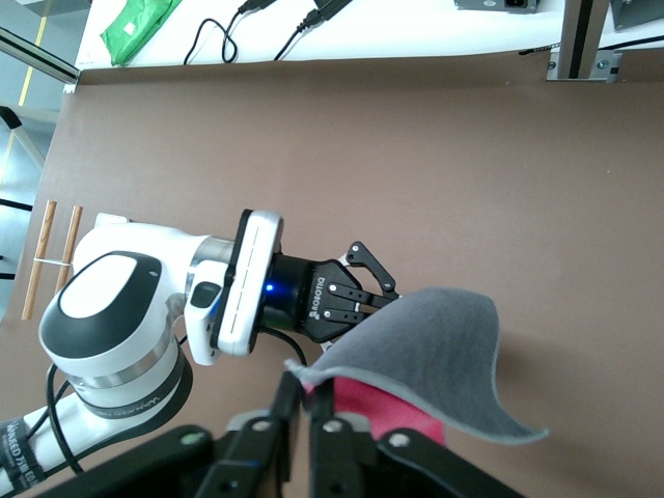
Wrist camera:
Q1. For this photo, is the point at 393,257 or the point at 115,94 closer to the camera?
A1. the point at 393,257

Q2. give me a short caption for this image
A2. Robot arm and gripper handling cloth

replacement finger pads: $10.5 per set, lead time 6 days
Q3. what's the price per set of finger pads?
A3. $10.5

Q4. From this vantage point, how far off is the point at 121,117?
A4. 1.000 m

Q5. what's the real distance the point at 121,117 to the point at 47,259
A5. 0.422 m

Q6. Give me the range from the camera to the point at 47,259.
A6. 1.041 m

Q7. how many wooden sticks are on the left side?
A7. Two

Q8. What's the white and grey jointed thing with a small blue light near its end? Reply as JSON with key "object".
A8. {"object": "robot arm"}

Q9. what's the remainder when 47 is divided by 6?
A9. The remainder is 5.

